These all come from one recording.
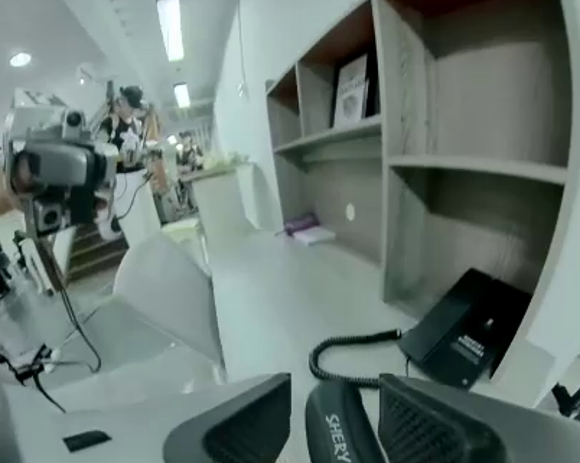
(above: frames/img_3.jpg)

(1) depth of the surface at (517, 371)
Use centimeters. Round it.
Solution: about 16 centimeters
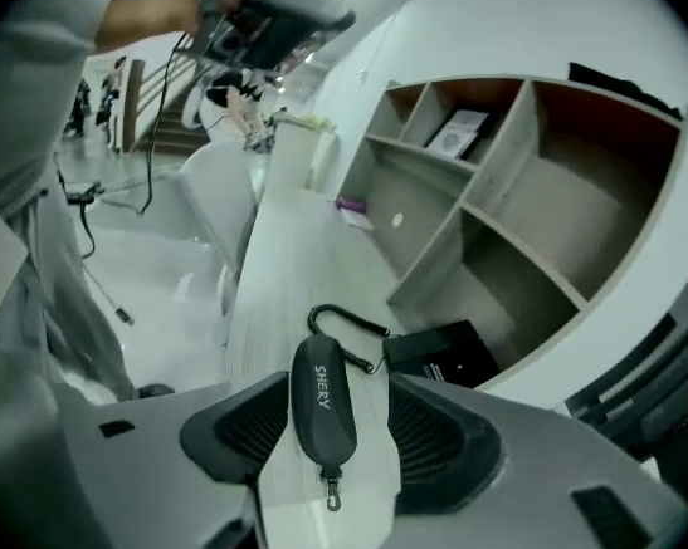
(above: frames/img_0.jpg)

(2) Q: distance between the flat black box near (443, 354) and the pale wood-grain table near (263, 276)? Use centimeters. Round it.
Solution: about 37 centimeters
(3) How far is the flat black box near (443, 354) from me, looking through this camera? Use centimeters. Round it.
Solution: about 30 centimeters
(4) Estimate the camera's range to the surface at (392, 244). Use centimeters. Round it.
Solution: about 67 centimeters
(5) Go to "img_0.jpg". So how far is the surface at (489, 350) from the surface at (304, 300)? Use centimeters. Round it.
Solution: about 38 centimeters
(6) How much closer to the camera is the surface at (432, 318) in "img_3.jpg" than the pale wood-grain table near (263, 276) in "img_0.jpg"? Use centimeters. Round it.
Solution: 9 centimeters
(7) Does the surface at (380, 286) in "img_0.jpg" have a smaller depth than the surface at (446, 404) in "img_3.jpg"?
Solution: no
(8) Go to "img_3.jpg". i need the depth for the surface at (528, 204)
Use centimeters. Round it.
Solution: about 20 centimeters
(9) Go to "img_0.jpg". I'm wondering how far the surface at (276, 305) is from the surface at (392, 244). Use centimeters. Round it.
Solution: about 49 centimeters
